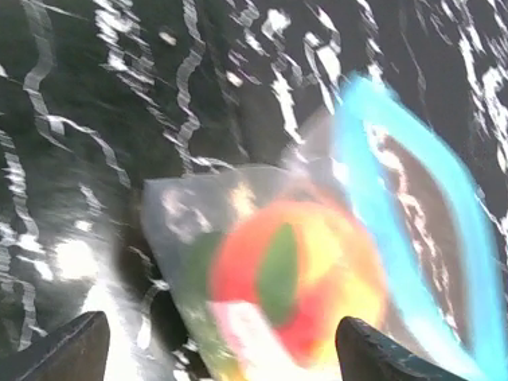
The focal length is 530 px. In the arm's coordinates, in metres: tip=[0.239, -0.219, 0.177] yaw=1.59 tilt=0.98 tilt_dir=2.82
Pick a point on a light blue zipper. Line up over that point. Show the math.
Light blue zipper: at (485, 369)
Where the gripper would land: (92, 301)
Gap right in the picture ≈ 0.105 m
Gap up in the picture ≈ -0.018 m
Picture right, in the arm's axes = (cos(yaw), sin(yaw)) = (cos(1.59), sin(1.59)) = (-0.019, 1.000)
Picture up, in the arm's axes = (-sin(yaw), cos(yaw)) = (-1.000, -0.019)
Move = gap right × picture right + gap up × picture up = 0.105 × (-0.019, 1.000) + (-0.018) × (-1.000, -0.019) = (0.016, 0.105) m
Goal = tip + move = (0.239, -0.219) + (0.016, 0.105) = (0.255, -0.114) m
Length of the move = √(0.016² + 0.105²) = 0.106 m
Lined up before the move (within 0.02 m)? 0.106 ≥ 0.02, so no
